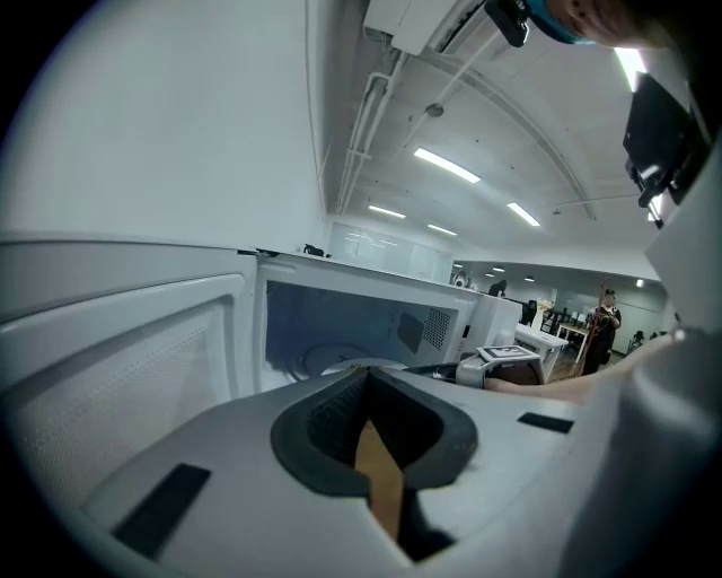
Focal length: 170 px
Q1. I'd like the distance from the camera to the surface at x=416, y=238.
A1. Around 5359 millimeters.

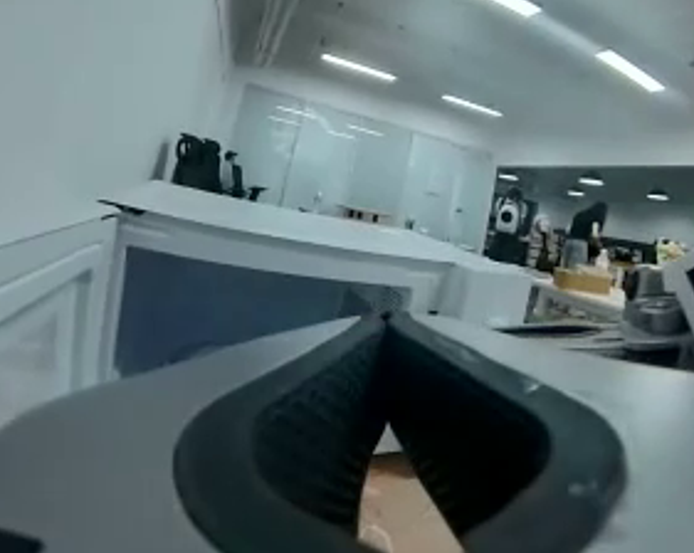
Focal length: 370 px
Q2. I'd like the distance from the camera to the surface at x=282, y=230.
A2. Around 386 millimeters.

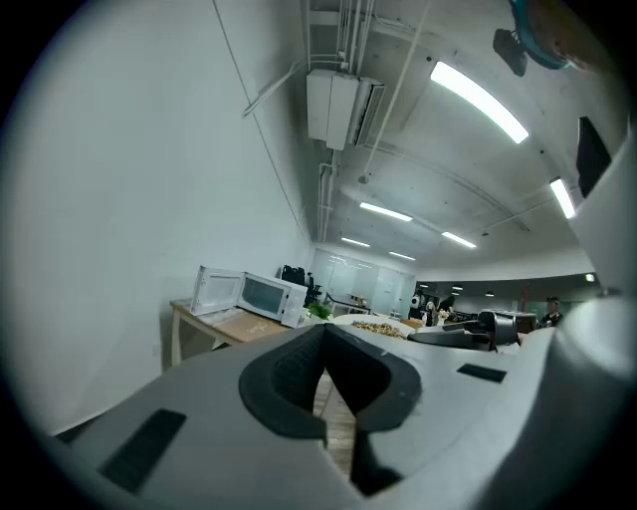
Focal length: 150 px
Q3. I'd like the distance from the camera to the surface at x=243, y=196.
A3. Around 1183 millimeters.

